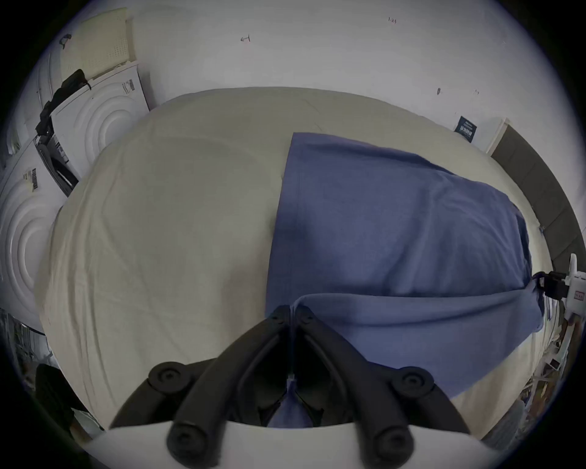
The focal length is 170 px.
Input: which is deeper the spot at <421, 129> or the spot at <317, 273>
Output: spot at <421, 129>
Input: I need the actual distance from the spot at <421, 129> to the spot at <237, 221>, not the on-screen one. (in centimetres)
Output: 64.8
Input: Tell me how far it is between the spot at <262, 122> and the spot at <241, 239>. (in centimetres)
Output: 27.5
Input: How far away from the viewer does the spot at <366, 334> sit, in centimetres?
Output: 12.8
